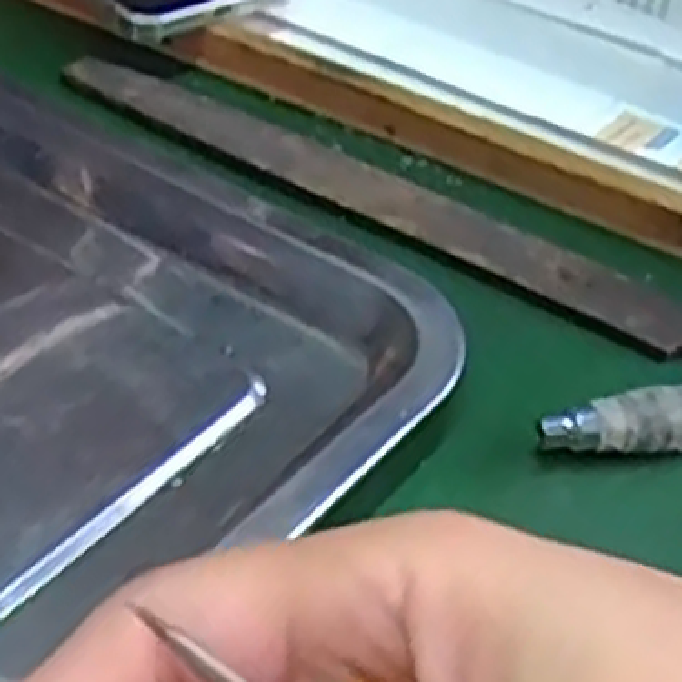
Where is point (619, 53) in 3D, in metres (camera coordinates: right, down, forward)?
(0.106, -0.109, 0.469)

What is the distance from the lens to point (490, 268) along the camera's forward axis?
0.387 m

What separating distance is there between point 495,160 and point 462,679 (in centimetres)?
28.4

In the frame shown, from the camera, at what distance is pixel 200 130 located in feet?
1.446

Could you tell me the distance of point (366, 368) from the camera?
343 mm

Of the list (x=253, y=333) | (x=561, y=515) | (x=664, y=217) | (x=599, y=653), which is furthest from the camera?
(x=664, y=217)

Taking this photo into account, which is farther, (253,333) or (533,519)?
(253,333)

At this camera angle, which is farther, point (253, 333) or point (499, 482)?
point (253, 333)

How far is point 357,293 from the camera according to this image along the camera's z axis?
1.177 feet

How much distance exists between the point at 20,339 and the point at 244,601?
0.198 m

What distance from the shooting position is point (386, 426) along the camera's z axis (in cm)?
31.3

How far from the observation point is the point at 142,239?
0.392 metres

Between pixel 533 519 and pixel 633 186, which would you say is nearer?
pixel 533 519

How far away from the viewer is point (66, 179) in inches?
16.13

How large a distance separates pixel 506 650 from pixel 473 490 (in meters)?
0.158

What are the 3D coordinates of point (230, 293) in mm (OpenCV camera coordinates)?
(-33, -14, 376)

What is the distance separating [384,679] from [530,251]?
0.772 feet

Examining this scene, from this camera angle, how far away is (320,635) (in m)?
0.175

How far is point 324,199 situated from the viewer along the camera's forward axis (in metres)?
0.413

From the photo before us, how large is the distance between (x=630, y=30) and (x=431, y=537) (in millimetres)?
418

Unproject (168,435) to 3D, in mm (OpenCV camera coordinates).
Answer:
(-45, 24, 334)

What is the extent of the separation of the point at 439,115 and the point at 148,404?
160 mm

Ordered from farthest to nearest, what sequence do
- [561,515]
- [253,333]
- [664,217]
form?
[664,217], [253,333], [561,515]
